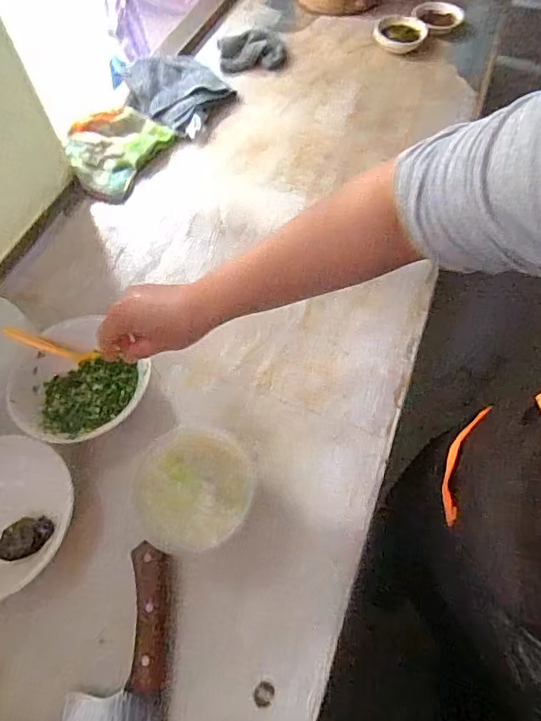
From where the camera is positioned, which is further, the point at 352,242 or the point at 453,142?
the point at 352,242

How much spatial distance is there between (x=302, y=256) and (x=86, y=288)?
1.136 ft

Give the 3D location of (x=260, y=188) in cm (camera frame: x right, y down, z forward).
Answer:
(-1.4, -25.8, 73.0)

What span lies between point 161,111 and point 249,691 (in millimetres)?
771

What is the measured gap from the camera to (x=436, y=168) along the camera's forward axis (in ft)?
1.014

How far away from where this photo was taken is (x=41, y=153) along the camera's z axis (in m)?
0.651

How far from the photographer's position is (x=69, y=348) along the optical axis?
1.907ft

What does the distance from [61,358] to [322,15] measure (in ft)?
2.728

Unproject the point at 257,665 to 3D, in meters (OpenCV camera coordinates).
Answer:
(-0.010, 0.260, 0.462)

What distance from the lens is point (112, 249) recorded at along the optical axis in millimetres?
676

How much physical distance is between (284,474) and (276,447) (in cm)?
2.9

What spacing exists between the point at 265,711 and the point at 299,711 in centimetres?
2.8

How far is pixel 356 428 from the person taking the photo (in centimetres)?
55.4

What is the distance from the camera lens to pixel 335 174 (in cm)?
73.2

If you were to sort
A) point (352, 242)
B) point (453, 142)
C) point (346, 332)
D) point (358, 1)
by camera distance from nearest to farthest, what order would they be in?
point (453, 142)
point (352, 242)
point (346, 332)
point (358, 1)

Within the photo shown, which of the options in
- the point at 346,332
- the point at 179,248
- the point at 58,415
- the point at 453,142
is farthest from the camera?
the point at 179,248

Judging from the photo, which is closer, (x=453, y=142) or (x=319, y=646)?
(x=453, y=142)

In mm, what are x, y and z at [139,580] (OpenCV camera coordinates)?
(-115, 191, 469)

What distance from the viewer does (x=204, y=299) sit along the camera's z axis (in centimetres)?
43.4

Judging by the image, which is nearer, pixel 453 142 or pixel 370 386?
pixel 453 142

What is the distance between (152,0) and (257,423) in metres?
0.981

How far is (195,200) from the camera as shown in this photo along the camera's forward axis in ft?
2.317

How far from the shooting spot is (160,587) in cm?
47.1
